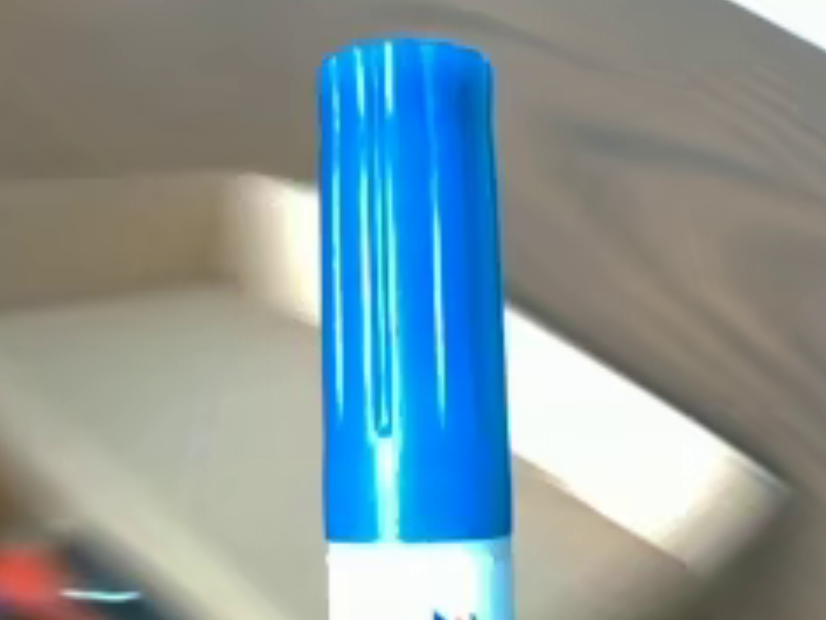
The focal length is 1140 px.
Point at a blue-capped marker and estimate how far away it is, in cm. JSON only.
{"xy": [418, 495], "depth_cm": 8.2}
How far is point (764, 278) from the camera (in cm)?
41.6
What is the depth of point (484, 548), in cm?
8.3
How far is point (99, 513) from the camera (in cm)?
36.9
